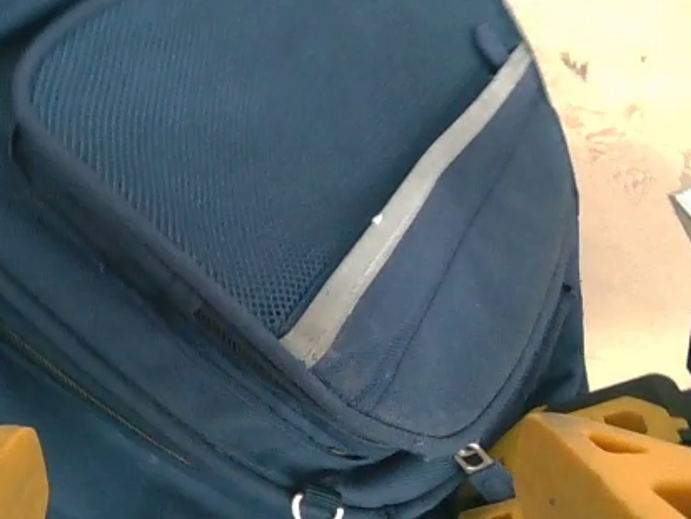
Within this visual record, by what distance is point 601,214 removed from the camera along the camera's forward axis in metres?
0.424

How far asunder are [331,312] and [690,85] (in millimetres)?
506

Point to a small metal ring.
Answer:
(317, 509)

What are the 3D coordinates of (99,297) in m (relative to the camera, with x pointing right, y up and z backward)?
(-0.057, -0.009, -0.146)

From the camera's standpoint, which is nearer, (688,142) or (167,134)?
(167,134)

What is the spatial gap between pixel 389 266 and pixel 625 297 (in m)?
0.281

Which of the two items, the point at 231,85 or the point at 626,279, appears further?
the point at 626,279

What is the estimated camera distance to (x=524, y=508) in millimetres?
98

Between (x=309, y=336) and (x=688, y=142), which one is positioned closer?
(x=309, y=336)

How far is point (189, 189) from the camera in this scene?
14.8 cm

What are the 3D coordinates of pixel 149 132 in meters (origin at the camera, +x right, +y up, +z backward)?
(-0.045, 0.029, -0.146)

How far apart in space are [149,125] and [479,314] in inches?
4.31

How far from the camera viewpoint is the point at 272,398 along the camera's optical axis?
0.155 metres

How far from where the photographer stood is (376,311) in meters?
0.171

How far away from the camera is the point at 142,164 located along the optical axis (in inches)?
5.60

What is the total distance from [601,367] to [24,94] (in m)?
0.339

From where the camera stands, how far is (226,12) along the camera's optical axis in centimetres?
17.2

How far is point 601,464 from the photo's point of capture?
7.9cm
